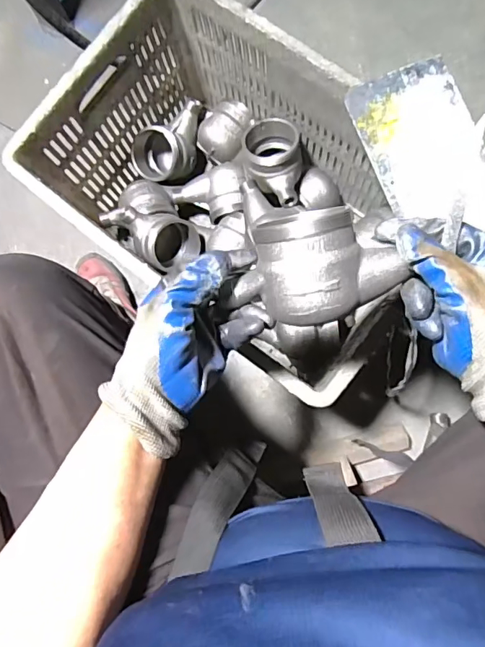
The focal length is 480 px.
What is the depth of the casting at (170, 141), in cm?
73.9
